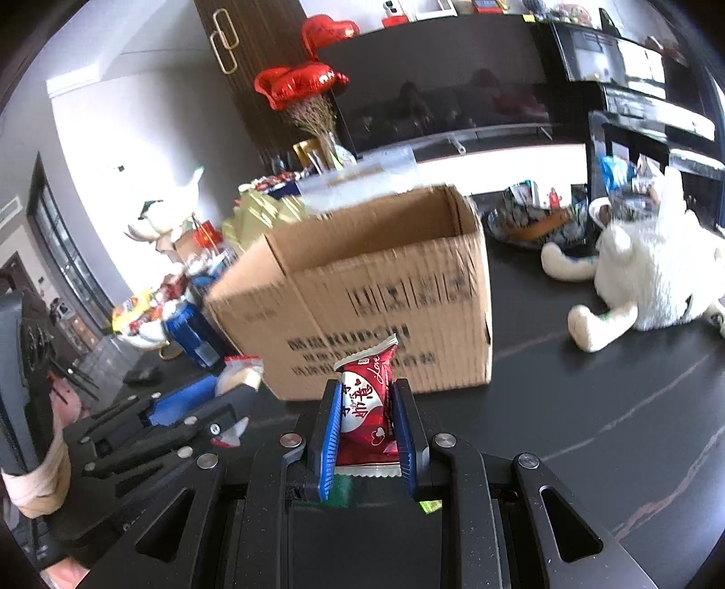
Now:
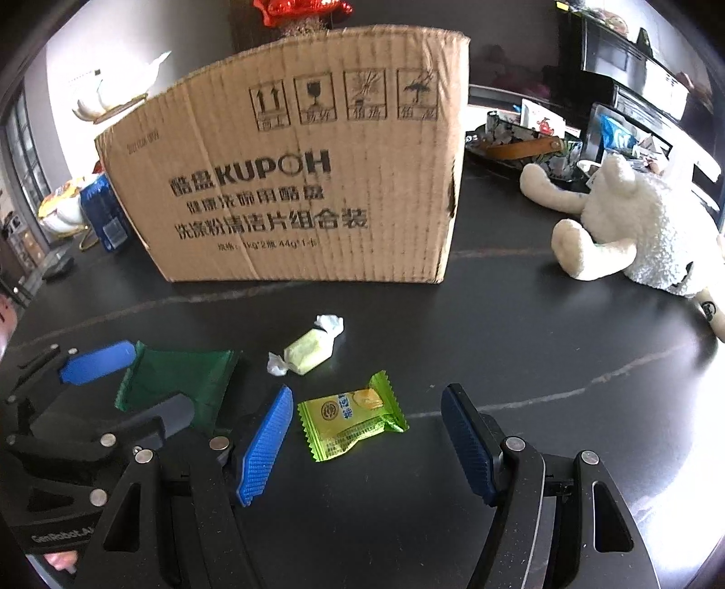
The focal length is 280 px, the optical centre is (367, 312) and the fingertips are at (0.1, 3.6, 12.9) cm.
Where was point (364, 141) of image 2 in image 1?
[429, 318]
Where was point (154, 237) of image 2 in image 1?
[271, 374]
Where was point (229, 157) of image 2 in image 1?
[337, 330]
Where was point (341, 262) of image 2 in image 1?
[421, 383]
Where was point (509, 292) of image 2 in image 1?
[539, 376]
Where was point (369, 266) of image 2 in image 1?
[439, 382]
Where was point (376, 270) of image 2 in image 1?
[444, 384]
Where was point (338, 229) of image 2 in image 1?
[417, 366]
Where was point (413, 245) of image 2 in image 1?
[467, 367]
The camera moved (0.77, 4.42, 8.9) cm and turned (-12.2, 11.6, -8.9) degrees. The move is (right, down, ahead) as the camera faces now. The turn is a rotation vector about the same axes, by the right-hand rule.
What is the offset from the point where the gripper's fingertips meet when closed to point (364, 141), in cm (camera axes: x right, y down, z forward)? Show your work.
Match in image 1: (429, 318)
Lens distortion: too large to triangulate
Estimated depth ~ 11.1 cm
Right of the camera ~ -0.1 cm
Down from the camera ~ -7.8 cm
From the fingertips = (right, down, depth) - fingertips = (-0.1, -7.8, 11.1) - (0.1, 3.6, 12.9) = (-0.2, -11.4, -1.8) cm
Between the fingers? no
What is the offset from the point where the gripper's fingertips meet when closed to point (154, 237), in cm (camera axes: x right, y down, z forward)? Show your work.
Match in image 1: (271, 374)
Lens distortion: too large to triangulate
Estimated depth ~ 16.3 cm
Right of the camera ~ -16.4 cm
Down from the camera ~ -5.8 cm
From the fingertips = (right, down, depth) - fingertips = (-16.4, -5.8, 16.3) - (0.1, 3.6, 12.9) = (-16.5, -9.4, 3.4) cm
Between the fingers? no
